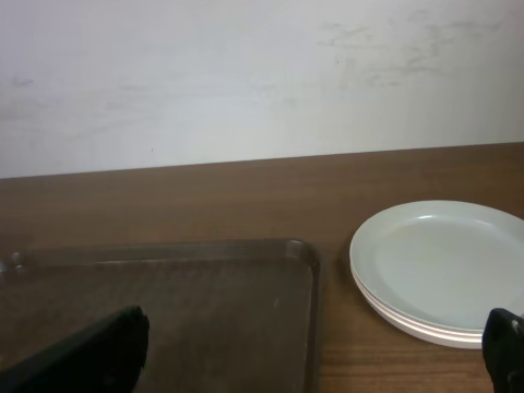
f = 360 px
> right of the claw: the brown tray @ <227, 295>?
No.
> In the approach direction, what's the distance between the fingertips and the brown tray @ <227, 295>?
20.1 cm.
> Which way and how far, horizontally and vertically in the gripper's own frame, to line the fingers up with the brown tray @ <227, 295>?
8.5 cm left and 16.1 cm down.
